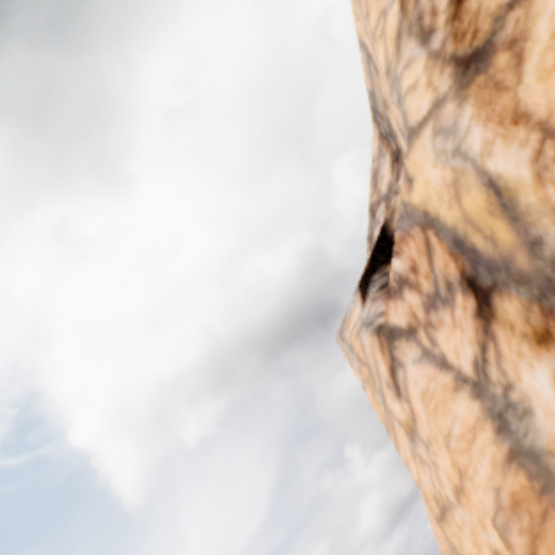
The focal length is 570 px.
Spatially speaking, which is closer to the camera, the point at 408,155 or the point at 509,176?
the point at 509,176

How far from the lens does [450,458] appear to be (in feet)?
13.7

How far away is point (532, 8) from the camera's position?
265 cm

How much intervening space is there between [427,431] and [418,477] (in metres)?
1.00

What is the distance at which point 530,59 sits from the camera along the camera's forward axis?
265cm

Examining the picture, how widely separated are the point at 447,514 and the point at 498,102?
3.41m

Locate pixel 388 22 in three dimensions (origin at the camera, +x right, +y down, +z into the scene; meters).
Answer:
(0.91, -1.97, 4.22)

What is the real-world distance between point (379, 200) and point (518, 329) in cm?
527

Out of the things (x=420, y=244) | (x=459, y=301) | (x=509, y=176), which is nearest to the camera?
(x=509, y=176)

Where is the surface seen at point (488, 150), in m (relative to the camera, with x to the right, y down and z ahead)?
(1.14, -0.67, 2.91)

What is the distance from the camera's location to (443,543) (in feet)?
24.2

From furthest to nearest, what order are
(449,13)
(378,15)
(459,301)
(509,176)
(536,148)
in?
(378,15), (459,301), (449,13), (509,176), (536,148)

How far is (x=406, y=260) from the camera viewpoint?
4.19 meters

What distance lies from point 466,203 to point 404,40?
133 cm

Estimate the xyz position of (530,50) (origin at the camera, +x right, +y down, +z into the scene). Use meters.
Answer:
(1.26, -1.10, 2.65)

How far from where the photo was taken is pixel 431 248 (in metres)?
3.80

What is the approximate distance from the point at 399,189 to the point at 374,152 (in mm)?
1531

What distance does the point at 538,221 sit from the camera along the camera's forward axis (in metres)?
2.75

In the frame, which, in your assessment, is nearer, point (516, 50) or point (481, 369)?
point (516, 50)

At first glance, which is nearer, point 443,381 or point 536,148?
point 536,148

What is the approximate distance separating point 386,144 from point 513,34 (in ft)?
17.9

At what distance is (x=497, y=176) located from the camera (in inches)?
115

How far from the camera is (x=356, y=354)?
6501 mm
